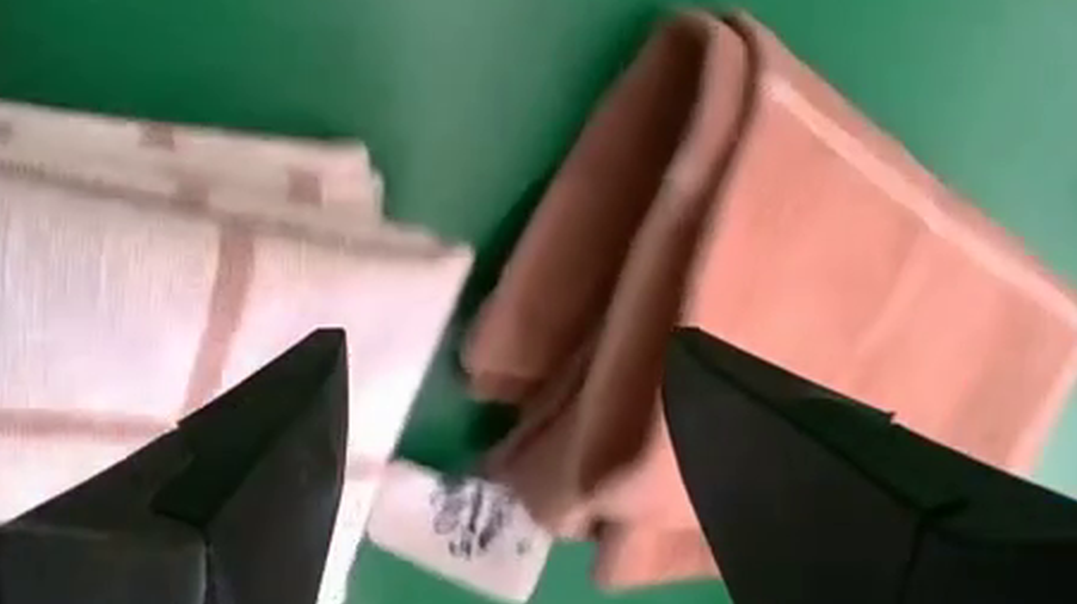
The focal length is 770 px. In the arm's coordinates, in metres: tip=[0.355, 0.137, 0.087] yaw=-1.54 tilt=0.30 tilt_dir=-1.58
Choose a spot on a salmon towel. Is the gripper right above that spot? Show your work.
Salmon towel: at (791, 275)
Where the gripper would land: (422, 236)
Error right in the image ≈ 0.095 m
Error up in the image ≈ -0.021 m
Image right, in the arm's axes = (cos(yaw), sin(yaw)) = (cos(-1.54), sin(-1.54)) = (0.031, -1.000)
Image up, in the arm's axes = (-sin(yaw), cos(yaw)) = (1.000, 0.031)
Move = error right × image right + error up × image up = 0.095 × (0.031, -1.000) + (-0.021) × (1.000, 0.031) = (-0.018, -0.096) m
New position = tip + move = (0.355, 0.137) + (-0.018, -0.096) = (0.337, 0.041) m
Distance to move = √((-0.018)² + (-0.096)²) = 0.098 m
Lined up (within 0.02 m)? 0.098 ≥ 0.02, so no
